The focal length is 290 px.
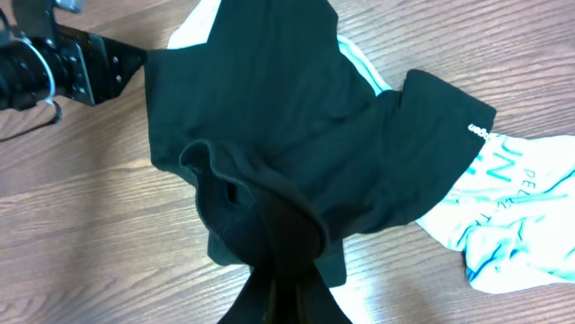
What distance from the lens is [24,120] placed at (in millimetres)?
445

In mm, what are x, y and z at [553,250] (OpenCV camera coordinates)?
(330, 110, 354)

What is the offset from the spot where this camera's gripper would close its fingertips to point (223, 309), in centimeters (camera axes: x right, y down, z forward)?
(-8.9, 17.9, 32.5)

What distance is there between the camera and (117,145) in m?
0.43

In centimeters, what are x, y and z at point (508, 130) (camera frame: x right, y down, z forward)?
(29.6, -3.9, 38.1)

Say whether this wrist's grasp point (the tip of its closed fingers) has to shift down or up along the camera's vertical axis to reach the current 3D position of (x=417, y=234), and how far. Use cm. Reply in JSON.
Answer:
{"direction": "down", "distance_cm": 6.5}

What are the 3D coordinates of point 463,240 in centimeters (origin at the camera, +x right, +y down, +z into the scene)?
(23.7, 10.6, 38.5)

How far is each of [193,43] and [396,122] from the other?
0.30 metres

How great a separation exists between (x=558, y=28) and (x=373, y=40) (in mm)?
233

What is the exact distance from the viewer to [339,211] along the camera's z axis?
389 mm

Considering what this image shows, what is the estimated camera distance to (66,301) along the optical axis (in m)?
0.44

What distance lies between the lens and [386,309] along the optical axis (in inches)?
15.66

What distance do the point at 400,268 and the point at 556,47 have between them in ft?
1.16

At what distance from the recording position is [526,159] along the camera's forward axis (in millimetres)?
357

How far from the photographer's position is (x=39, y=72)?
26.5 centimetres

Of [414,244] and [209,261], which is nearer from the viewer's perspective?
[414,244]

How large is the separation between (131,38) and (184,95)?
123 mm

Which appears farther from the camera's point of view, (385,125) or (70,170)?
(70,170)

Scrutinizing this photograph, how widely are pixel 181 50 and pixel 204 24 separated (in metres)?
0.05

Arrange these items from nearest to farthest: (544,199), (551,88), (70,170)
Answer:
(544,199), (551,88), (70,170)

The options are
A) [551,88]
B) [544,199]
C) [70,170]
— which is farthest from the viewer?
[70,170]

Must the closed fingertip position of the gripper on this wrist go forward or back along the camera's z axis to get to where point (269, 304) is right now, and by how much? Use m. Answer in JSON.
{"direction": "back", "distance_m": 0.033}

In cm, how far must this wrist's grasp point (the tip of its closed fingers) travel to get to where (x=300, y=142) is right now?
31.1

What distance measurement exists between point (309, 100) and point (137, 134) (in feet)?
0.85

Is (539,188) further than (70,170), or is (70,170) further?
(70,170)

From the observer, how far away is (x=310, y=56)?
0.40 m

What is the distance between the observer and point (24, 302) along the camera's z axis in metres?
0.45
